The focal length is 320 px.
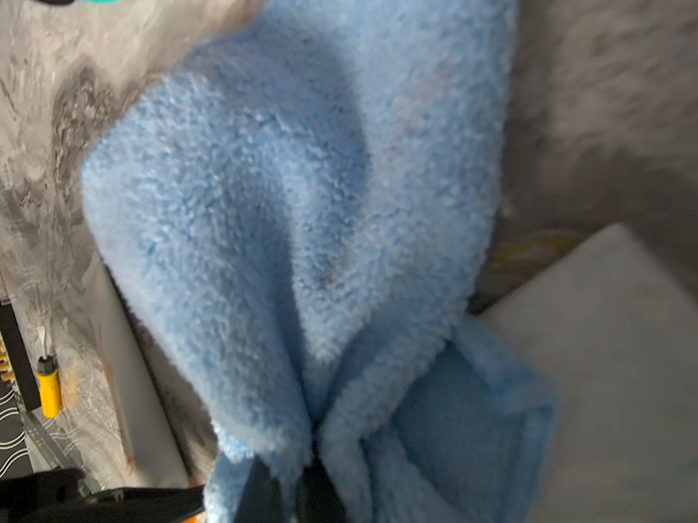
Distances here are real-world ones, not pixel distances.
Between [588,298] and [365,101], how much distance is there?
6.1cm

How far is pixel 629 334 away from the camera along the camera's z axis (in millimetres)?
76

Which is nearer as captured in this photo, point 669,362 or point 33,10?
point 669,362

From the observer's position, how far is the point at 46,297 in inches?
11.20

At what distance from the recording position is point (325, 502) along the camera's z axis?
0.067 metres

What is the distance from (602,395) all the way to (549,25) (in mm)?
72

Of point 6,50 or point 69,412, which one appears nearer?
point 6,50

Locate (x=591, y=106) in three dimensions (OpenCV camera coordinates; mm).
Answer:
(45, -27, 70)

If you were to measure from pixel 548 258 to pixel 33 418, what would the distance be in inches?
28.48

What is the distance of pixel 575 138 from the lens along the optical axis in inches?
2.82

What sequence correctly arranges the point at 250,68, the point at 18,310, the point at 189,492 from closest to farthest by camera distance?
1. the point at 250,68
2. the point at 189,492
3. the point at 18,310

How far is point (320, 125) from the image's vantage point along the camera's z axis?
0.235 ft

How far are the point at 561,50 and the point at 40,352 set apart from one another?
533 mm

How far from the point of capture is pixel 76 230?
21.1 centimetres

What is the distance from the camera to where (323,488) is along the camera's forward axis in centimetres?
7.1

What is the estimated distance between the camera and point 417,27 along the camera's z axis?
66 mm

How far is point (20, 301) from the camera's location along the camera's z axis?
34.9cm

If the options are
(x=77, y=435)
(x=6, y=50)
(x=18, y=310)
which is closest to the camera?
(x=6, y=50)

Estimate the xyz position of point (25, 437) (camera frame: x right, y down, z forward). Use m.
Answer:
(-0.604, 0.310, 0.502)

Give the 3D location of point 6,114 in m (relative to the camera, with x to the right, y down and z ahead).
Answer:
(-0.307, -0.124, 0.239)

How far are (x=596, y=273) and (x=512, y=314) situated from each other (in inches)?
0.69

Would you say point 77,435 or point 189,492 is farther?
point 77,435
